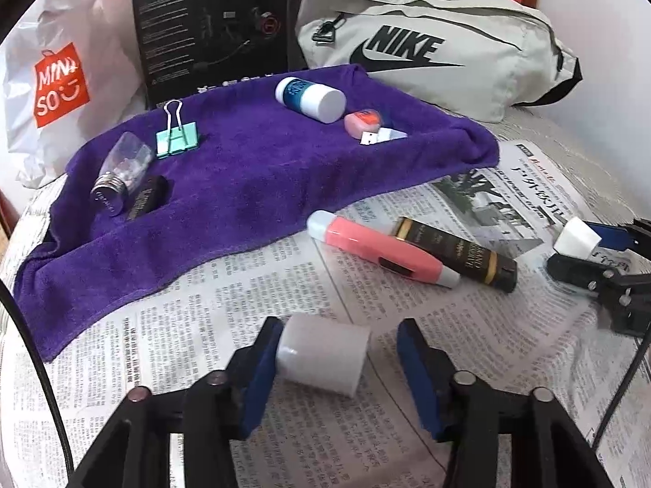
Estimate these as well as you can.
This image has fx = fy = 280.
Check this for me: is the white cylinder @ <323, 361> wider than 2.2 inches? (Y/N) N
To get the pink pen-like tube @ <381, 254> to the white cylinder @ <323, 361>, which way does it have to go in the frame: down or up? down
What horizontal direction, left or right, takes the green binder clip @ <177, 136> to the pink pen-like tube @ <381, 254> in this picture? right
Which way sideways should the cube @ <577, 237> move so that it sits halfway across the photo horizontally? left
With respect to the image's vertical axis, is the purple towel @ <254, 184> displaced down or up from the blue-and-white bottle @ <310, 98>? down
